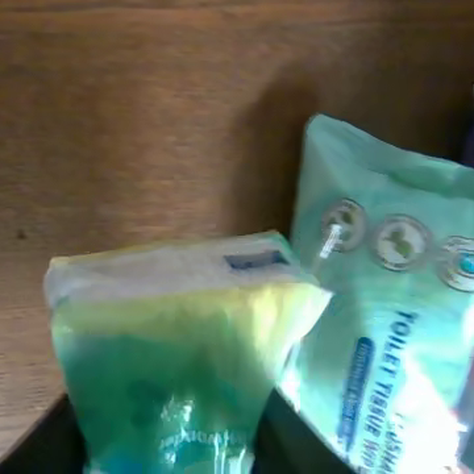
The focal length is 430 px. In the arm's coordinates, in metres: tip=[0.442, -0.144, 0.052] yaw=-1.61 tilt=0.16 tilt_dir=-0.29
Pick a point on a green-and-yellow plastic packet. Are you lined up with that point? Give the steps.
Green-and-yellow plastic packet: at (174, 344)
Where the gripper would land: (170, 388)
Gap right in the image ~ 0.000 m
Gap up in the image ~ 0.025 m
Image right, in the arm's axes = (cos(yaw), sin(yaw)) = (cos(-1.61), sin(-1.61)) = (-0.039, -0.999)
Image up, in the arm's axes = (-sin(yaw), cos(yaw)) = (0.999, -0.039)
Move = gap right * image right + gap up * image up = 0.000 * (-0.039, -0.999) + 0.025 * (0.999, -0.039) = (0.025, -0.001) m
New position = tip + move = (0.442, -0.144) + (0.025, -0.001) = (0.467, -0.145) m
Distance to move = sqrt(0.025**2 + (-0.001)**2) = 0.025 m
Lined up (within 0.02 m)? 0.025 >= 0.02, so no
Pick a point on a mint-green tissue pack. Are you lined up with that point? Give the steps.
Mint-green tissue pack: at (411, 328)
Where the gripper would land: (170, 388)
Gap right in the image ~ 0.060 m
Gap up in the image ~ 0.008 m
Image right, in the arm's axes = (cos(yaw), sin(yaw)) = (cos(-1.61), sin(-1.61)) = (-0.039, -0.999)
Image up, in the arm's axes = (-sin(yaw), cos(yaw)) = (0.999, -0.039)
Move = gap right * image right + gap up * image up = 0.060 * (-0.039, -0.999) + 0.008 * (0.999, -0.039) = (0.006, -0.060) m
New position = tip + move = (0.442, -0.144) + (0.006, -0.060) = (0.448, -0.204) m
Distance to move = sqrt(0.006**2 + (-0.060)**2) = 0.060 m
Lined up (within 0.02 m)? 0.060 >= 0.02, so no
